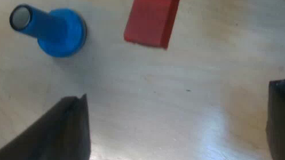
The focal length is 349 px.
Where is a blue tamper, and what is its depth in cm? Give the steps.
Location: (54, 29)
Edge pixels: (11, 27), (86, 35)
Span in the image = sqrt((86 - 11)^2 + (35 - 27)^2) = 75 px
Physical span: about 7.4 cm
Depth = focal length * physical span / span in the image = 349 * 7.4 / 75 = 34.4 cm
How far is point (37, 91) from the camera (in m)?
0.371
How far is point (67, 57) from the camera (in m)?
0.370
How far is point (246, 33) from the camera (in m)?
0.324
